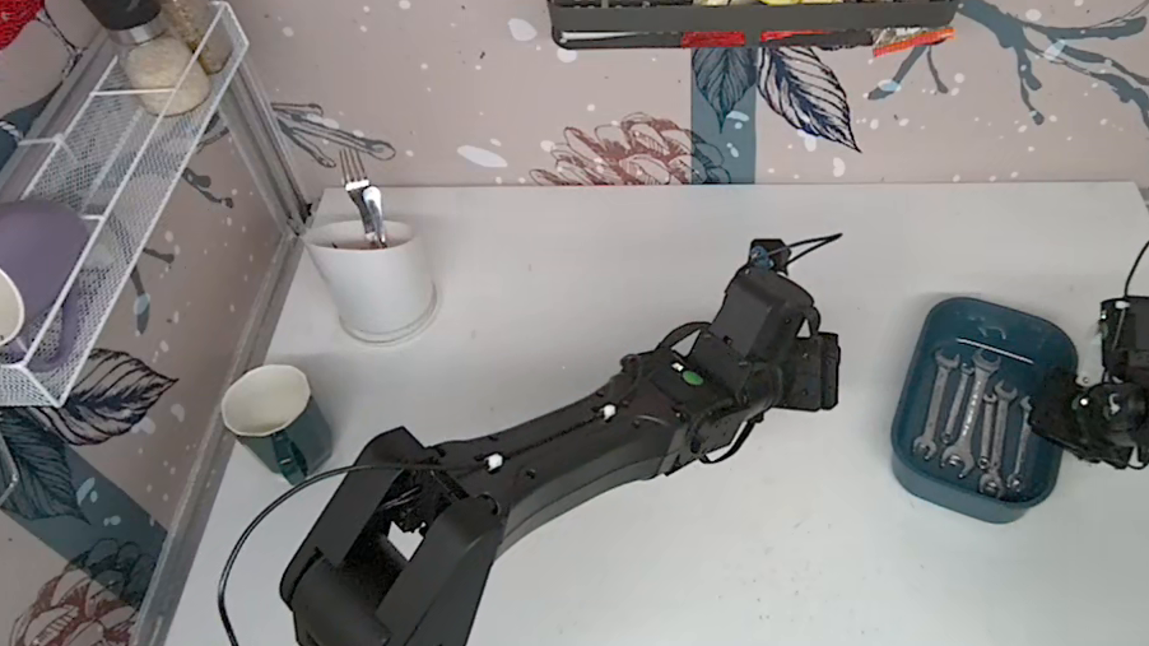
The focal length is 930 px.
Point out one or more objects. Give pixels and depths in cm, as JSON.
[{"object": "green ceramic mug", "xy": [270, 405], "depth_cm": 93.5}, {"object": "white utensil holder", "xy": [382, 287], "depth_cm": 102.4}, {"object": "dark lid spice jar", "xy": [124, 5], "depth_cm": 79.3}, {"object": "metal fork", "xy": [352, 173], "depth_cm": 108.3}, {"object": "cream round jar", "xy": [156, 64], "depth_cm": 84.9}]
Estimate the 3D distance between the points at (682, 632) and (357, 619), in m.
0.46
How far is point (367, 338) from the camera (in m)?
1.09
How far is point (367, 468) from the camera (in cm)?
50.4
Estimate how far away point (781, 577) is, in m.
0.91
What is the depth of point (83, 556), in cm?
86.8
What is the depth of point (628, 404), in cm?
62.0
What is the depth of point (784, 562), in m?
0.92
